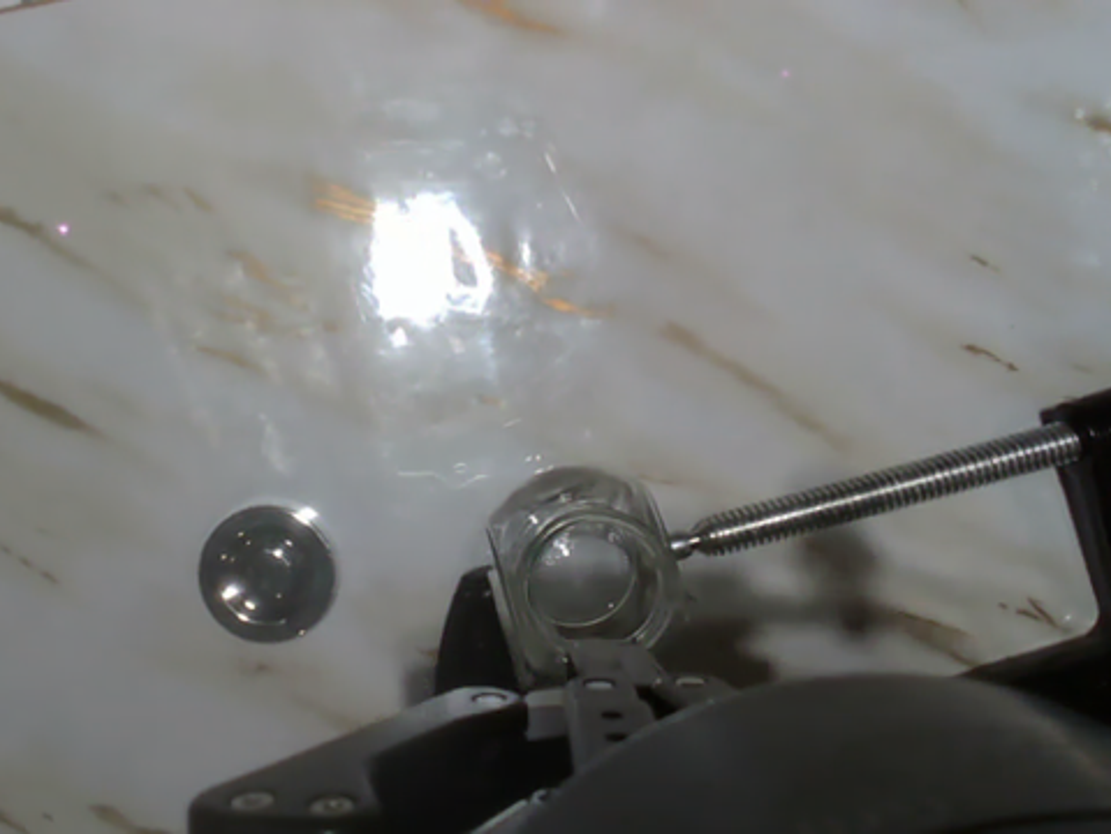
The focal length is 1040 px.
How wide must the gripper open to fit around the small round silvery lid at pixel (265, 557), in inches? 2.1 in
